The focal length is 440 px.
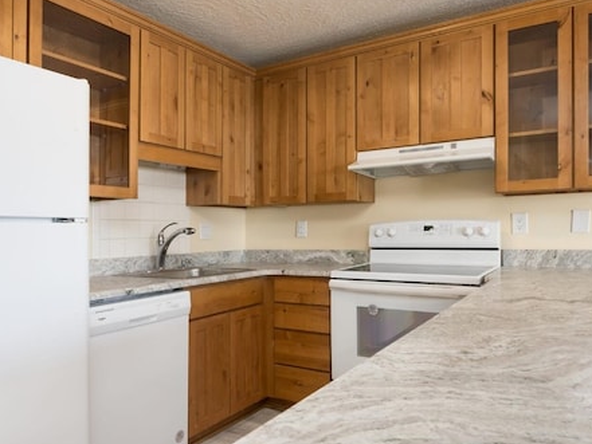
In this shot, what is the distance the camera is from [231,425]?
8.03 ft

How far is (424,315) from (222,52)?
2046mm

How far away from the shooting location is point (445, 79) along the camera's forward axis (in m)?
2.43

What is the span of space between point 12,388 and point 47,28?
5.01ft

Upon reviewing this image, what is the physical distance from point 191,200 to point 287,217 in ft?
2.33

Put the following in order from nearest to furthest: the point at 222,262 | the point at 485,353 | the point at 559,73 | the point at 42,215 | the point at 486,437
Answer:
1. the point at 486,437
2. the point at 485,353
3. the point at 42,215
4. the point at 559,73
5. the point at 222,262

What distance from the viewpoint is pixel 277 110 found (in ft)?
9.89

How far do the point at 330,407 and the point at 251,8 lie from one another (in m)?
2.37

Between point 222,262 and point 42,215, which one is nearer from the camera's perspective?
point 42,215

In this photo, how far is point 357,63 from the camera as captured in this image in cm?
271

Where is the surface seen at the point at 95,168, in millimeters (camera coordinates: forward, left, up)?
(2183, 966, 256)

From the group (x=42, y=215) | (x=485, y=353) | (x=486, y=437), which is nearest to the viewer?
(x=486, y=437)

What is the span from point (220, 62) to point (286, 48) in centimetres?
45

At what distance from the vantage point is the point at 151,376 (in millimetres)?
1915

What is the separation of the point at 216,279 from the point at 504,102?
1732mm

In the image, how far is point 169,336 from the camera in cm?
201

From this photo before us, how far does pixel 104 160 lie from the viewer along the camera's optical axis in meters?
2.22

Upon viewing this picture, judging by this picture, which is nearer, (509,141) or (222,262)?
(509,141)

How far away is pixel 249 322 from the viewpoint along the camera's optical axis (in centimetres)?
253

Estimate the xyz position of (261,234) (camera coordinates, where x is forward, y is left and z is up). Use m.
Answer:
(3.35, 0.26, -0.10)

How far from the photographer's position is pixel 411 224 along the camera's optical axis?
2.66m

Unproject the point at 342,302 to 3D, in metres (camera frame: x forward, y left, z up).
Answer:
(2.37, -0.26, -0.44)

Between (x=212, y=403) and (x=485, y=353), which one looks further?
(x=212, y=403)
